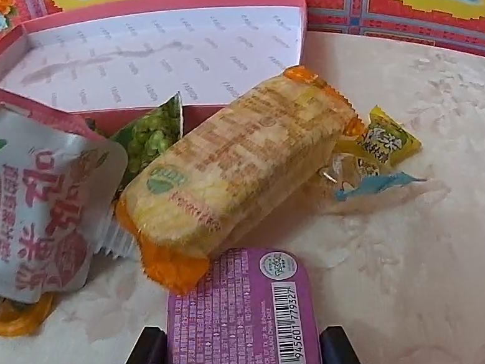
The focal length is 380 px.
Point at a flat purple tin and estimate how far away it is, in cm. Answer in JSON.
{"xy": [242, 336], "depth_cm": 11.3}
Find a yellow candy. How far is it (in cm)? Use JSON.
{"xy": [388, 143], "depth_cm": 17.5}
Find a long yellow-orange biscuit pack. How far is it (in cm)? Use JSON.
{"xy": [239, 168], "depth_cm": 12.4}
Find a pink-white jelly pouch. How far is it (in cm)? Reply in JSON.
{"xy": [27, 218], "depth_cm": 11.8}
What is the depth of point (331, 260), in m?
0.150
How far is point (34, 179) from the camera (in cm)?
11.3
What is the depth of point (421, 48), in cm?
25.8
